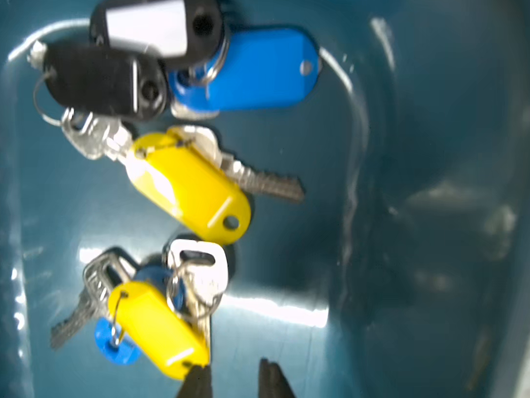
To reach the yellow-tagged key at (162, 334) from the image centre, should the gripper move away from or towards the image's right edge?
Answer: Away from.
Scanning the photo from the right edge inward, does the blue tag at (266, 76) show up later than the yellow-tagged key at (162, 334)?
Answer: No.
